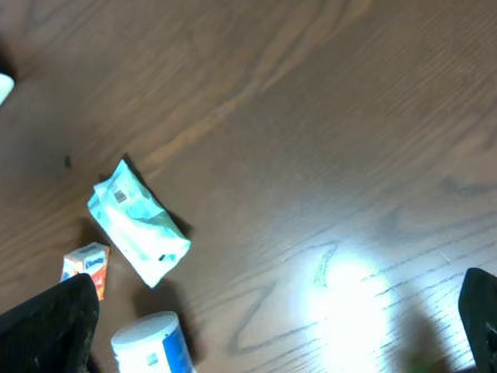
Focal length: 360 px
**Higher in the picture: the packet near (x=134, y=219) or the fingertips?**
The packet near (x=134, y=219).

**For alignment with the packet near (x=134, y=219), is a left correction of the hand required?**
Yes.

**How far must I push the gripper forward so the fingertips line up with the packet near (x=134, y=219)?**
10.9in.

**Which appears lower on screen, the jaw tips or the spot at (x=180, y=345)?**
The spot at (x=180, y=345).

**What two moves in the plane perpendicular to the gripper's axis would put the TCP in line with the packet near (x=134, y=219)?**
6.3in left; 5.8in down.

